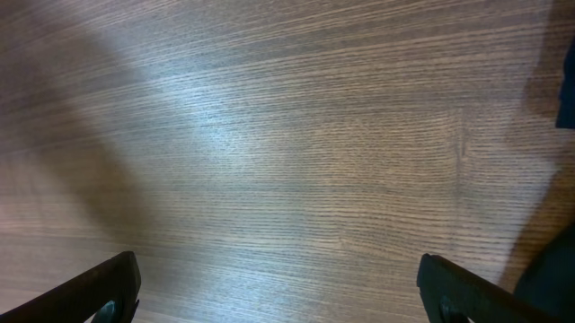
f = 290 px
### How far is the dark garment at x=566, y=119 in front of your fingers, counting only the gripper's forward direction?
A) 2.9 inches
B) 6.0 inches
A

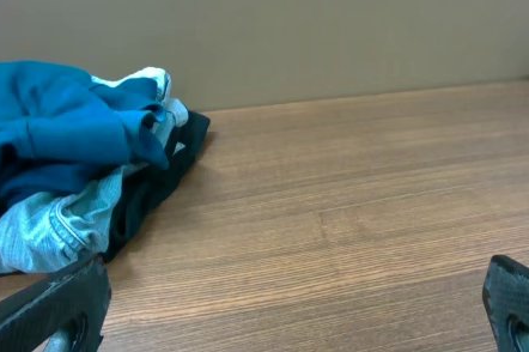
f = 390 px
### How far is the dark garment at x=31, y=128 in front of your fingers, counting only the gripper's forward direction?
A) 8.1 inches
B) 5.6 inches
A

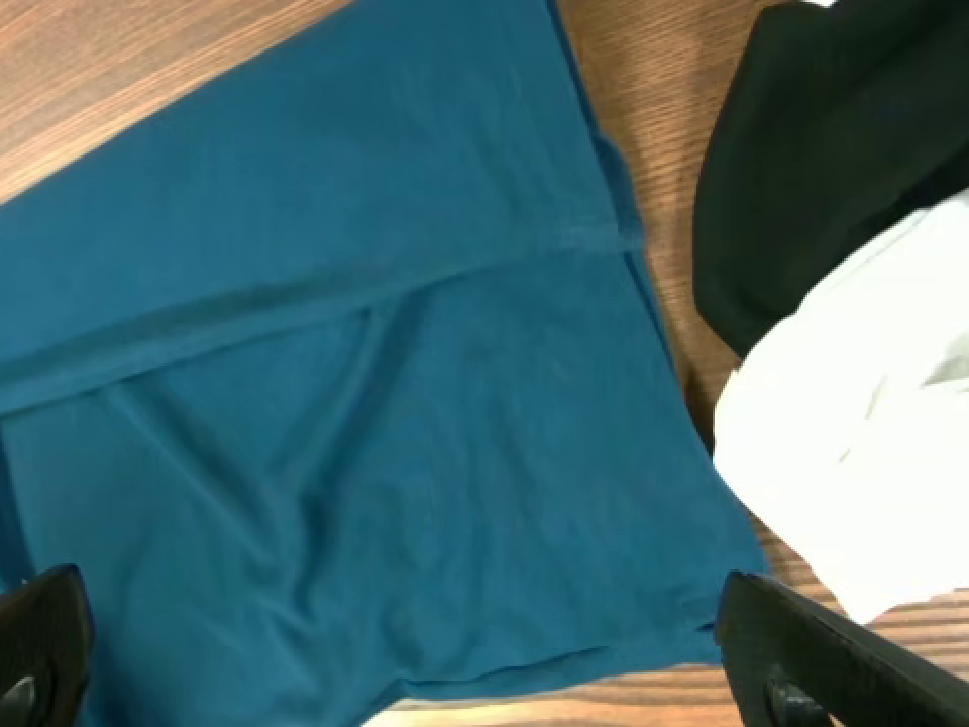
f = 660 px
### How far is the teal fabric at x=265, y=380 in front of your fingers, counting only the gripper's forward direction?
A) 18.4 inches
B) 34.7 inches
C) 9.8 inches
C

